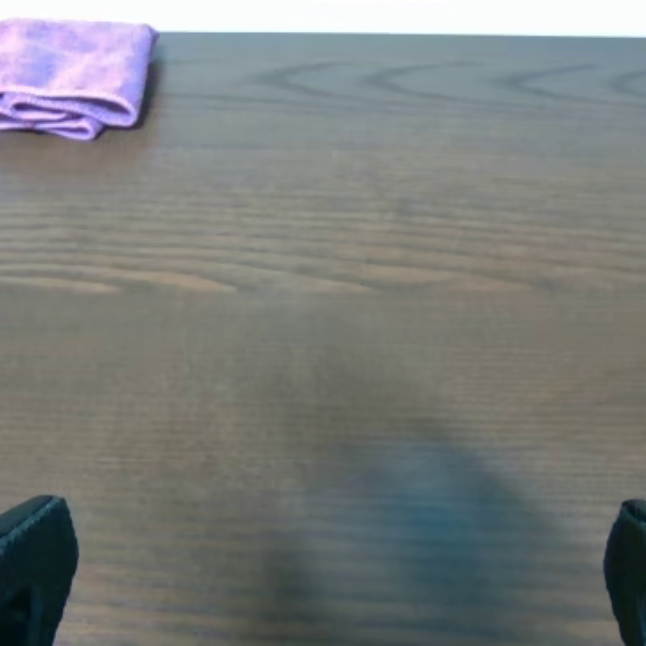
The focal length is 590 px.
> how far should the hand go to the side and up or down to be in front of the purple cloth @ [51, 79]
Left: 199 mm / up: 48 mm.
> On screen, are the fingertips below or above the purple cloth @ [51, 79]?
Below.
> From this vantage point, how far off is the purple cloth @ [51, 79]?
402 mm.
